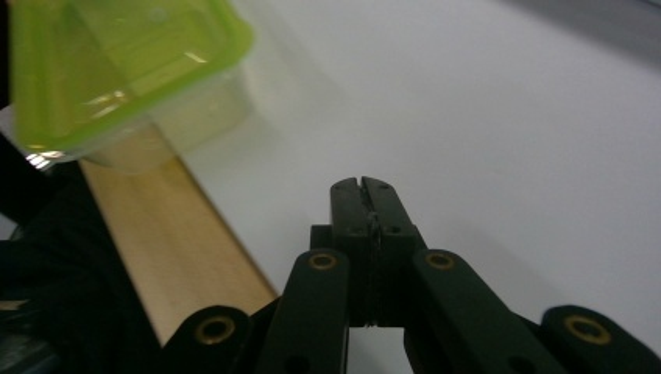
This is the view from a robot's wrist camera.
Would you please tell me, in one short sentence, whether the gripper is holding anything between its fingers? No, the gripper's fingers are closed with nothing visible between them.
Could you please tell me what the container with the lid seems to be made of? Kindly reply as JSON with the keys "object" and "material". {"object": "container with lid", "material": "plastic"}
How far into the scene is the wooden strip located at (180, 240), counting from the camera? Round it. approximately 19 cm
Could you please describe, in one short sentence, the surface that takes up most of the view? It is a smooth, plain white surface, like a tabletop.
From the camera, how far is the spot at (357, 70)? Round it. approximately 20 cm
